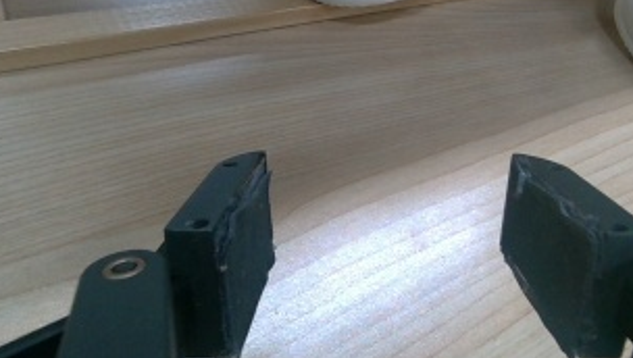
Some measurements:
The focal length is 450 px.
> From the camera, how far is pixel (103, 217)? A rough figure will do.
16 cm.
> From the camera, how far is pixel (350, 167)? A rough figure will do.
19 cm.
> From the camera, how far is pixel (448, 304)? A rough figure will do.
15 cm.
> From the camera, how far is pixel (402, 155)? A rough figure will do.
19 cm.
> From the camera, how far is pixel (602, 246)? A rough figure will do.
7 cm.
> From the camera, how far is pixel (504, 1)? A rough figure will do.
28 cm.
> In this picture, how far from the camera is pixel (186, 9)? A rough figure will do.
22 cm.
